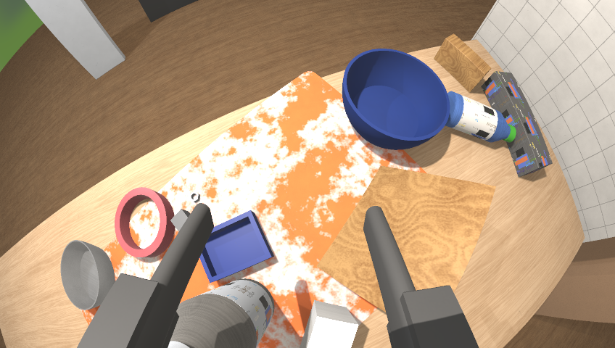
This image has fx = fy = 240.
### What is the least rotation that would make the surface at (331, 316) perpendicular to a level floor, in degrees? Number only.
1

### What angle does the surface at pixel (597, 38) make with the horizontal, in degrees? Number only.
90

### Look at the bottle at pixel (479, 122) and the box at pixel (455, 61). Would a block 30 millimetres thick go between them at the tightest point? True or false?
true

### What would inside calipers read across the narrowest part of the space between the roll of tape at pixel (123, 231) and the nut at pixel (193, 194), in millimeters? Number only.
33

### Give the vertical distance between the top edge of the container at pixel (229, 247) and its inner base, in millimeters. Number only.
18

